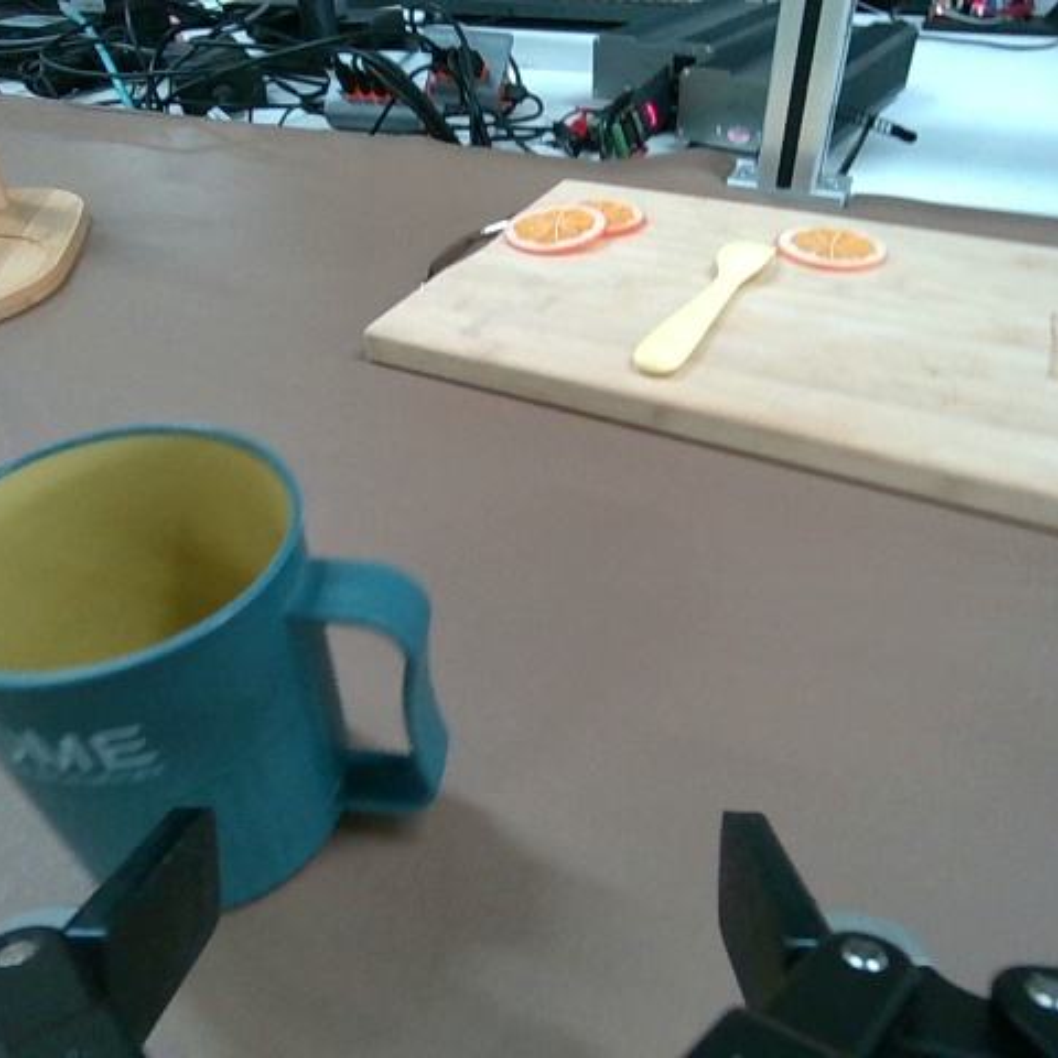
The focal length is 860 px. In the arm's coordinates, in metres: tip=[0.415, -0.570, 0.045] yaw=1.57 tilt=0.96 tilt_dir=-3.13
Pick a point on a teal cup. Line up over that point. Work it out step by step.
Teal cup: at (122, 605)
Spot straight below the gripper: (486, 983)
Error right in the image: about -0.099 m
Error up in the image: about 0.081 m
Image right, in the arm's axes = (cos(yaw), sin(yaw)) = (cos(1.57), sin(1.57)) = (0.001, 1.000)
Image up, in the arm's axes = (-sin(yaw), cos(yaw)) = (-1.000, 0.001)
Move = error right * image right + error up * image up = -0.099 * (0.001, 1.000) + 0.081 * (-1.000, 0.001) = (-0.081, -0.099) m
Target = tip + move = (0.415, -0.570) + (-0.081, -0.099) = (0.334, -0.669) m
Length of the move = sqrt((-0.081)^2 + (-0.099)^2) = 0.128 m
Lined up to begin with (within 0.02 m)? 0.128 >= 0.02, so no
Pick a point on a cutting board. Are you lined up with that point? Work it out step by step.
Cutting board: at (953, 373)
Spot straight below the gripper: (486, 983)
Error right in the image: about 0.199 m
Error up in the image: about 0.243 m
Image right, in the arm's axes = (cos(yaw), sin(yaw)) = (cos(1.57), sin(1.57)) = (0.001, 1.000)
Image up, in the arm's axes = (-sin(yaw), cos(yaw)) = (-1.000, 0.001)
Move = error right * image right + error up * image up = 0.199 * (0.001, 1.000) + 0.243 * (-1.000, 0.001) = (-0.243, 0.199) m
Target = tip + move = (0.415, -0.570) + (-0.243, 0.199) = (0.172, -0.371) m
Length of the move = sqrt((-0.243)^2 + 0.199^2) = 0.314 m
Lined up (within 0.02 m)? 0.314 >= 0.02, so no
